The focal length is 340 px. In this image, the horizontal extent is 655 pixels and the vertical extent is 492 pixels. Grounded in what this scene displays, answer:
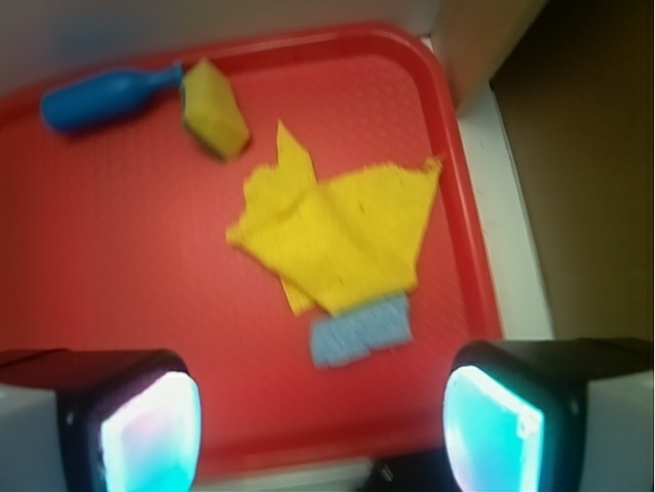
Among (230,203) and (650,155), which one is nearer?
(650,155)

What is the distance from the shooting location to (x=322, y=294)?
22.1 centimetres

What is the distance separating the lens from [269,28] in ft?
0.80

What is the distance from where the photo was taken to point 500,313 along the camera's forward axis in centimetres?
23.6

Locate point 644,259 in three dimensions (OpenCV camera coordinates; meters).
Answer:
(0.169, 0.004, 0.154)

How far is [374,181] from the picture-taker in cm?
24.1

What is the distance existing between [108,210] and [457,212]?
256mm

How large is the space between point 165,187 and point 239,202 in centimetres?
5.9

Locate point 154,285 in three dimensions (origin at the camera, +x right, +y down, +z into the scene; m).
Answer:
(-0.113, 0.025, 0.241)

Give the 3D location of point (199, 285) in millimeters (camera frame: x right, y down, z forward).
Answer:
(-80, 24, 240)

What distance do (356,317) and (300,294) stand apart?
41 millimetres

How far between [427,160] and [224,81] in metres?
0.16

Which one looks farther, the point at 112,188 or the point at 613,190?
the point at 112,188

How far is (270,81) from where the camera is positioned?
25.7 cm

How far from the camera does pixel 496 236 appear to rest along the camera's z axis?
0.24 meters

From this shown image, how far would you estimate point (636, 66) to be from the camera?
0.442 feet

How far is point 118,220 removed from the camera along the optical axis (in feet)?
0.81

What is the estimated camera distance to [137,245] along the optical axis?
245mm

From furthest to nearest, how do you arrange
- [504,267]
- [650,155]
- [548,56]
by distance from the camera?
[504,267]
[548,56]
[650,155]

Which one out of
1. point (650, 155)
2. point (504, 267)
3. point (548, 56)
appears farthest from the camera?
point (504, 267)

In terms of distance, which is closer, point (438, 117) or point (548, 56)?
point (548, 56)

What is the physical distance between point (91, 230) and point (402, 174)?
0.771ft

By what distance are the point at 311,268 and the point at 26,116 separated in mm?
274
